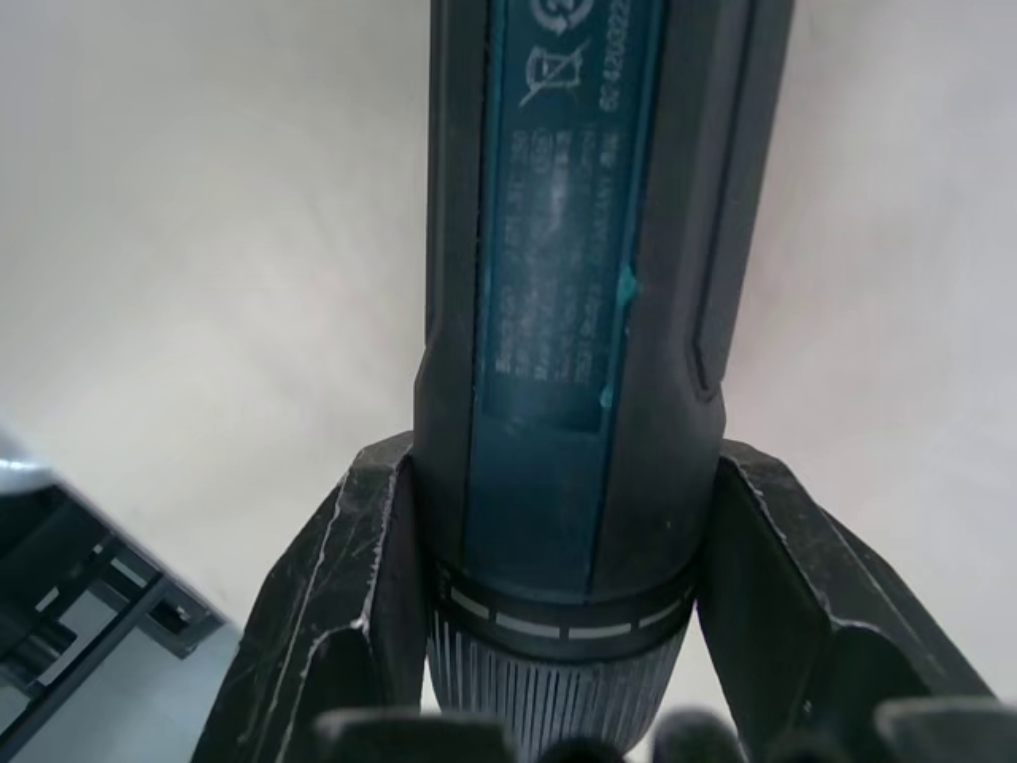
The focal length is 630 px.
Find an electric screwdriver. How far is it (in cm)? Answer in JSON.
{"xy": [601, 126], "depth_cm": 5.6}
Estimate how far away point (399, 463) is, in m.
0.078
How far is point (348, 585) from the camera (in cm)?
6.1
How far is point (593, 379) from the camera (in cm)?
6.2
